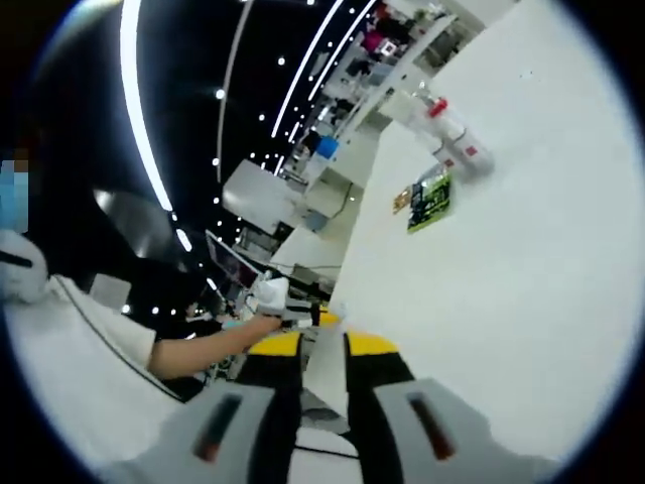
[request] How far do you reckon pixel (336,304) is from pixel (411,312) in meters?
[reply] My estimate is 0.28 meters.
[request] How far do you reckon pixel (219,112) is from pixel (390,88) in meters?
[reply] My estimate is 2.60 meters.
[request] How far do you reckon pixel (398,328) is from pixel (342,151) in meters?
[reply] My estimate is 2.73 meters.
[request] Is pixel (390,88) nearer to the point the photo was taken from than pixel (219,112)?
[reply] Yes
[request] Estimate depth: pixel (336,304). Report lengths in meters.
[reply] Roughly 0.54 meters from the viewpoint.
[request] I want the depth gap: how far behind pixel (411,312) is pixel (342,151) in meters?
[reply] I'd say 2.39 meters.
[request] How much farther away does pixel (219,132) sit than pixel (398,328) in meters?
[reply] 2.70 meters farther.
